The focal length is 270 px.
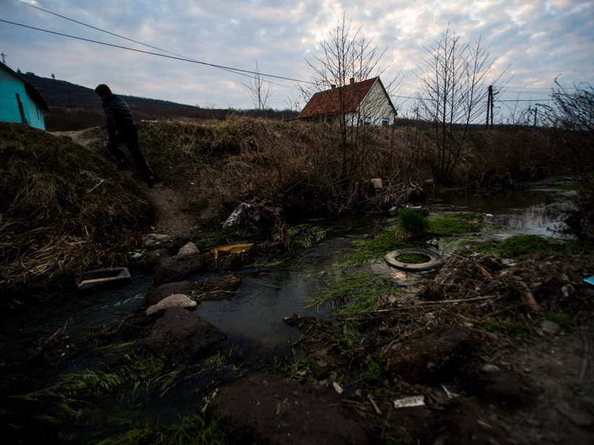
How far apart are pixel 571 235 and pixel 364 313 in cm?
410

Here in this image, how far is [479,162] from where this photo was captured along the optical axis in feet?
38.5

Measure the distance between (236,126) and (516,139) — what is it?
11947mm

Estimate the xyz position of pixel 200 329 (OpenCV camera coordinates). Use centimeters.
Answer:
(-97, 108, 278)

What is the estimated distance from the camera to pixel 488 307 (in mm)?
2516

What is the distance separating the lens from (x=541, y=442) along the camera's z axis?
1.33 meters

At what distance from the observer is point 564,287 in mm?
2404

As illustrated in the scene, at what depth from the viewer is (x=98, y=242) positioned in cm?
529

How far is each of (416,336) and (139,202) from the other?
23.0 ft

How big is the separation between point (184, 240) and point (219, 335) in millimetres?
4043

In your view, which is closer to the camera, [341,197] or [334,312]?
[334,312]

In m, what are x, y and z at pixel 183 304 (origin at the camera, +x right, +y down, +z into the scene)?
(-1.42, 1.03, 3.45)

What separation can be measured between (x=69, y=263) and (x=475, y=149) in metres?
16.5

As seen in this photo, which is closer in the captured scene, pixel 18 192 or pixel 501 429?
pixel 501 429

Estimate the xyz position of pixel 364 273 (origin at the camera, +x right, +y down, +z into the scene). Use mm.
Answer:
(1001, 756, 4020)

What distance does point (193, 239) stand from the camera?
6483mm

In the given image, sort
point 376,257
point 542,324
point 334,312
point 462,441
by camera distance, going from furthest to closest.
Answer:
1. point 376,257
2. point 334,312
3. point 542,324
4. point 462,441

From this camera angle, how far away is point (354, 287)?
12.0 ft

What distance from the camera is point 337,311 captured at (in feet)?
10.4

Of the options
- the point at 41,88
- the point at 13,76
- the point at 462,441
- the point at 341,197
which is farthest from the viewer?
the point at 41,88

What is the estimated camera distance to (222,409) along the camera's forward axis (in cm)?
186

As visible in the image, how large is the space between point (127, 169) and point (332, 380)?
874 cm
